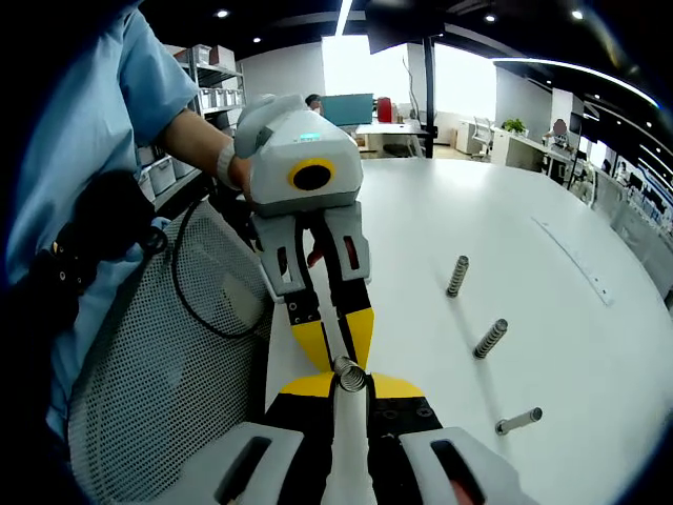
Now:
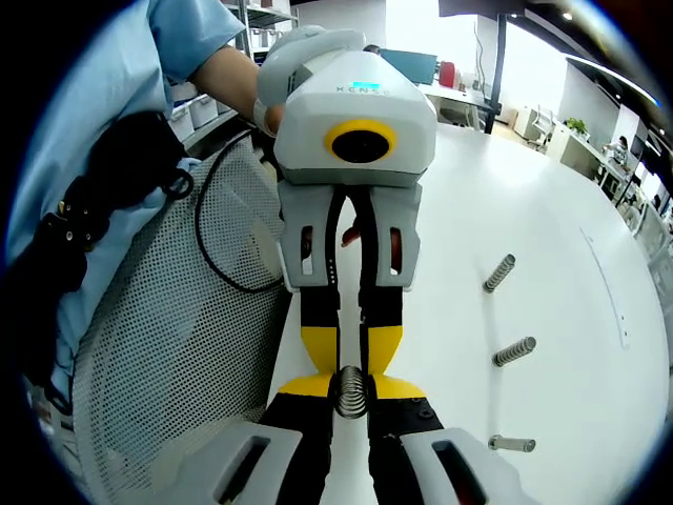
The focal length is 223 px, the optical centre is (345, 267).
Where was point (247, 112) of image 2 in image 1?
[212, 169]
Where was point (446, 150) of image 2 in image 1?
[394, 182]
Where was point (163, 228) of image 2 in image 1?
[143, 282]
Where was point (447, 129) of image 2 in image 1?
[392, 163]
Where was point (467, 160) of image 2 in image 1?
[412, 187]
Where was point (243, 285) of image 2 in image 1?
[224, 332]
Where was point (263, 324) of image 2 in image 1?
[247, 369]
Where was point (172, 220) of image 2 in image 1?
[151, 275]
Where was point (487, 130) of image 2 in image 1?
[428, 155]
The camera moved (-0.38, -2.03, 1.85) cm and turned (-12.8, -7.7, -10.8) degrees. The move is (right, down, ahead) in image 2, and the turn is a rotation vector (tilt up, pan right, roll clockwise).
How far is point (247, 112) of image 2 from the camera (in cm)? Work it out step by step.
In image 1: (212, 169)
Lens distortion: too large to triangulate
Depth ≈ 15.3 cm
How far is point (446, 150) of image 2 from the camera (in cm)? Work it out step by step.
In image 1: (394, 182)
Lens distortion: too large to triangulate
Depth ≈ 44.4 cm
